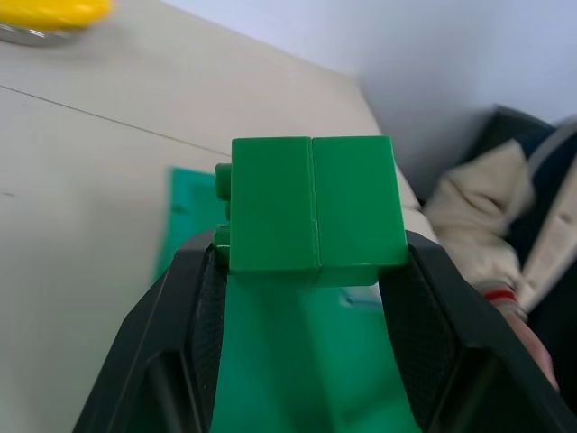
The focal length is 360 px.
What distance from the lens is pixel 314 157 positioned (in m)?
0.084

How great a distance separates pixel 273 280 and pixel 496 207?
569 mm

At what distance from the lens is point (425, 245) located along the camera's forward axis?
79 millimetres

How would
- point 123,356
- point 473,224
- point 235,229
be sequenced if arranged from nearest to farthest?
point 123,356
point 235,229
point 473,224

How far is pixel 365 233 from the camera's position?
0.258 ft

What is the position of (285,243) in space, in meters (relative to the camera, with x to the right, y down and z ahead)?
(0.000, 0.006, 0.078)

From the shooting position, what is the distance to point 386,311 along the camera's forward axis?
0.291 feet

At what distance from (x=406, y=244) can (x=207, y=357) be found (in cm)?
4.7

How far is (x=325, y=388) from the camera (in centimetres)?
19.2

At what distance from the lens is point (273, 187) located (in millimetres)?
82

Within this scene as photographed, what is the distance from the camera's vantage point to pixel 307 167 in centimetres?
8.3

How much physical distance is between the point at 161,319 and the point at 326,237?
37 millimetres

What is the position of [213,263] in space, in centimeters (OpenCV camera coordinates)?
(-1.5, 1.1, 7.8)

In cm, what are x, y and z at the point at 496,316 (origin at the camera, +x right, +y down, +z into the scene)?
(3.7, 1.7, 6.1)

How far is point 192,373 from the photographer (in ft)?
0.200

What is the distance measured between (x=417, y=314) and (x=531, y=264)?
51.2cm

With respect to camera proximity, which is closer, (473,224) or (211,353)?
(211,353)

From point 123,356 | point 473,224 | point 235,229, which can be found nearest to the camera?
point 123,356

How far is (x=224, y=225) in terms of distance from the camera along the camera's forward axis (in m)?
0.084

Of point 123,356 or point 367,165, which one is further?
point 367,165

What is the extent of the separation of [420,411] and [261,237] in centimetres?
4.7
